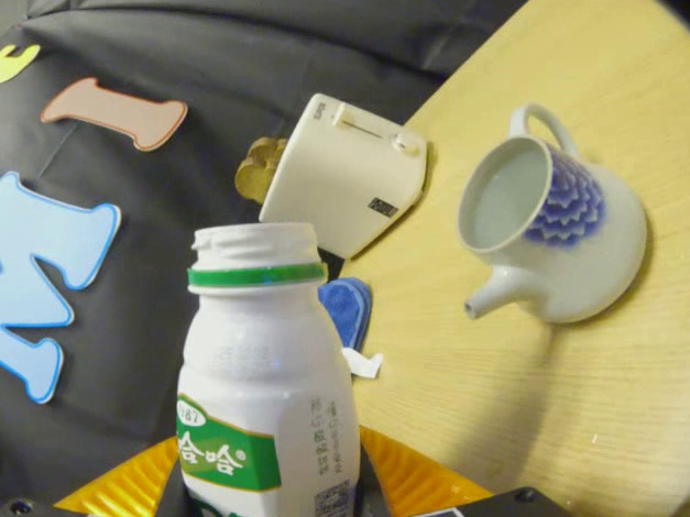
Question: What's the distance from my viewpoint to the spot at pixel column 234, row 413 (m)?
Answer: 0.078 m.

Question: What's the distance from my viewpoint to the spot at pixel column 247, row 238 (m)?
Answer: 0.089 m.

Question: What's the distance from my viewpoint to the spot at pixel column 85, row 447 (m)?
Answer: 0.364 m.

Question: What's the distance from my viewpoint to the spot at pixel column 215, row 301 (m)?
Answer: 0.089 m.

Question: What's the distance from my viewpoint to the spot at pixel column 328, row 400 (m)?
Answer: 0.091 m.

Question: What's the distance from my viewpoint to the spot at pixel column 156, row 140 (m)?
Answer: 0.542 m.

